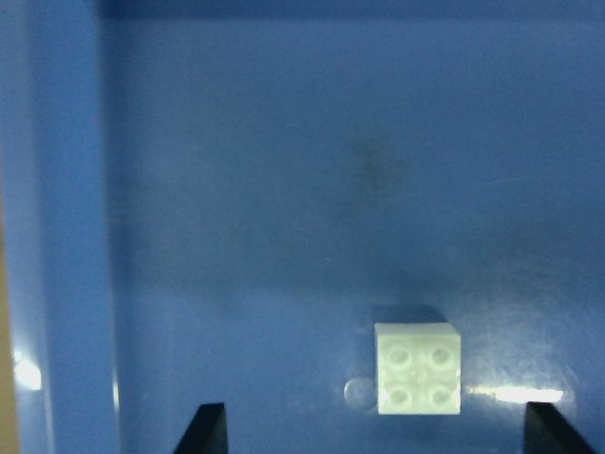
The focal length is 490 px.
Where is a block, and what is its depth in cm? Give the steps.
Position in the image: (417, 353)
Opposite edges: (417, 323), (417, 414)
Span in pixels = 414 − 323 = 91 px
Actual span ≈ 3.9 cm
Depth = focal length × actual span / span in pixels = 490 × 3.9 / 91 = 21.0 cm
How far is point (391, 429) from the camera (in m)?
0.24
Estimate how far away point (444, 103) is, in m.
0.23
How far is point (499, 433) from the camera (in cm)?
24.1
